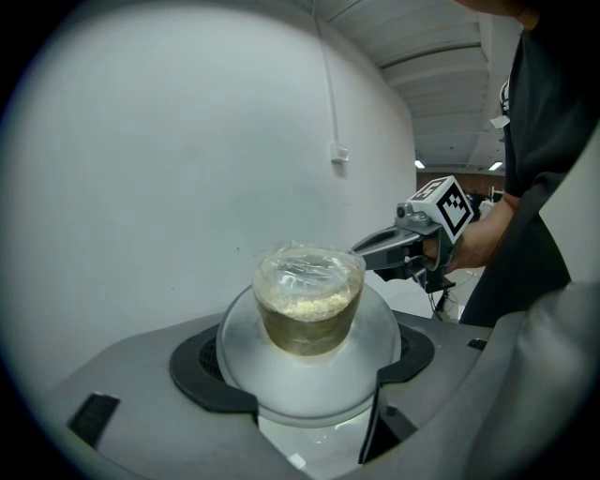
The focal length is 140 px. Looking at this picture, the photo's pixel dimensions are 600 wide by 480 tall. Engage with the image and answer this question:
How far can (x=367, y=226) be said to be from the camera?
37.51 inches

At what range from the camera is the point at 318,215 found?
25.56 inches

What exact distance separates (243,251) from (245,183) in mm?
233

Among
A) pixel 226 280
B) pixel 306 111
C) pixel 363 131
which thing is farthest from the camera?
pixel 363 131

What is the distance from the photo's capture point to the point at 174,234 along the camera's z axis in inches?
13.02

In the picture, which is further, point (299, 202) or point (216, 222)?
point (299, 202)

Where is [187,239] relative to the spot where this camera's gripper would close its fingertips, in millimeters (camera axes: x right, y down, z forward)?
(-349, -54, 244)

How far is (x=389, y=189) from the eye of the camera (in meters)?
1.103

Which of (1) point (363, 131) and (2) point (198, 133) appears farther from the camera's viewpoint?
(1) point (363, 131)

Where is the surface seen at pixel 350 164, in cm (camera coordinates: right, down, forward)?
(27.5, -42.8, 72.7)

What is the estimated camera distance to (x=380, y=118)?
2.886 feet

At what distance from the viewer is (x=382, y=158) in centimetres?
96.5

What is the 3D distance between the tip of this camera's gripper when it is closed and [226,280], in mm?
441

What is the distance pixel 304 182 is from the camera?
57.2 cm

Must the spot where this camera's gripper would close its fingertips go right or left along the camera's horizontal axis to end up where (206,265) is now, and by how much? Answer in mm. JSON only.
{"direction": "left", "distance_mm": 313}

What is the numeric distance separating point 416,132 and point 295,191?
3.644 meters

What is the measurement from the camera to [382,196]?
1.030 metres

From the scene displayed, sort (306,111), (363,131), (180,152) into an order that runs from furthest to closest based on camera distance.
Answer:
(363,131) > (306,111) > (180,152)

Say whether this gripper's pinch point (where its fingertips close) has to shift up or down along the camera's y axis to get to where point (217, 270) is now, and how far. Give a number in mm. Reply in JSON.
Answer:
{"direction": "down", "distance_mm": 49}

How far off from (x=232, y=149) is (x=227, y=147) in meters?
0.019

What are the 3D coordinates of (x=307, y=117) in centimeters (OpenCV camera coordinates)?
(2.3, -53.9, 51.1)

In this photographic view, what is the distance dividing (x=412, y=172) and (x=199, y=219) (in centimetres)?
241.9

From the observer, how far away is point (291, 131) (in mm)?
486

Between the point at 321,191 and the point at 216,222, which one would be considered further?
the point at 321,191

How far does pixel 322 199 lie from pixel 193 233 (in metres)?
0.534

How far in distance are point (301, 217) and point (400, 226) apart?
1.409 ft

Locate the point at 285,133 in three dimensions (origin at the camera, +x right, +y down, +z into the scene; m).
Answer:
(-0.063, -0.414, 0.474)
